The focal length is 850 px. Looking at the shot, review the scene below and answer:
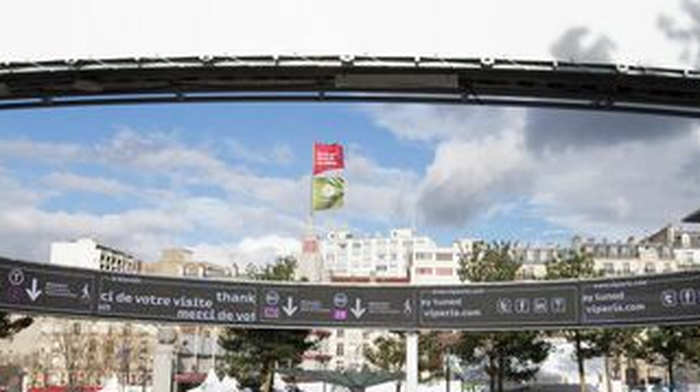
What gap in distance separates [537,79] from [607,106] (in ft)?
2.89

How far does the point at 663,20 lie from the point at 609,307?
59.8 feet

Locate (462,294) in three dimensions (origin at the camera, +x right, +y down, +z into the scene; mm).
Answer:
(3738, 3224, 27200)

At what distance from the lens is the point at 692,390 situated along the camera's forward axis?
65.0 metres

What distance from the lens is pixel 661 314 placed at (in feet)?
74.4

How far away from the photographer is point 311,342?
44423 millimetres

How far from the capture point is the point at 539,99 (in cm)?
769

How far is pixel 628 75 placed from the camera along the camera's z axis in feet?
23.2

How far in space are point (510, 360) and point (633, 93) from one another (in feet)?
137

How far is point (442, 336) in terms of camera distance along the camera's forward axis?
58.1m

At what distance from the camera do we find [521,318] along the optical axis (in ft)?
85.9

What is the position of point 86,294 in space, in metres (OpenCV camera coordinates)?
(-7.90, 3.06, 26.87)

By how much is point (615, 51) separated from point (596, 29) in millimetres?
254

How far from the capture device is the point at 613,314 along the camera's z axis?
2392 centimetres

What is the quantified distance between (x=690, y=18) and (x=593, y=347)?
36.3 metres

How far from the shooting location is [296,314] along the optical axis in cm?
2809

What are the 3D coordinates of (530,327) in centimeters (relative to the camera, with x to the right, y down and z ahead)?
(575, 415, 2603)

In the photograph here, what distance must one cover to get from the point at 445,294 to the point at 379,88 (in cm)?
2030
